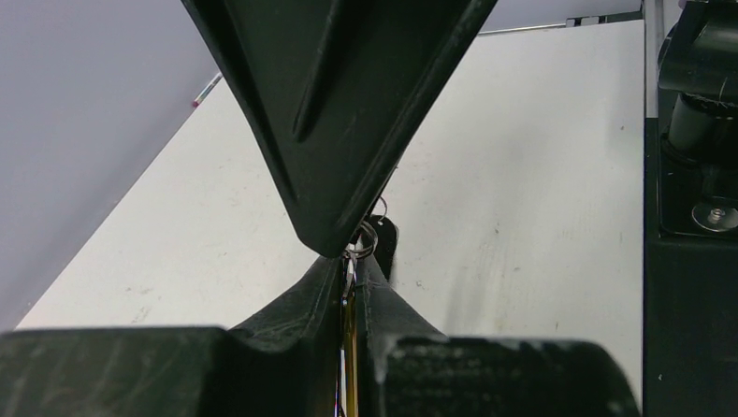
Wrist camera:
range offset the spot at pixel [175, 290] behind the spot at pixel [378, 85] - 0.395 m.
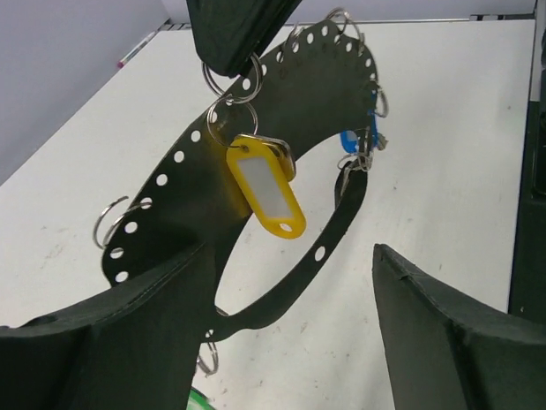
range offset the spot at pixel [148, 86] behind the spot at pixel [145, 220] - 0.558 m.
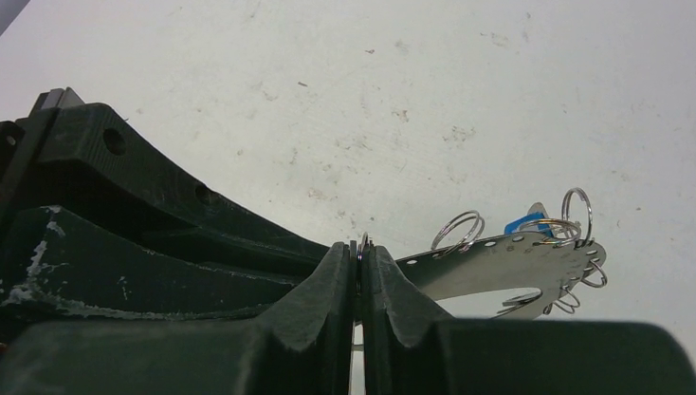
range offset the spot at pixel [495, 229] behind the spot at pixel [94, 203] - 0.306 m.
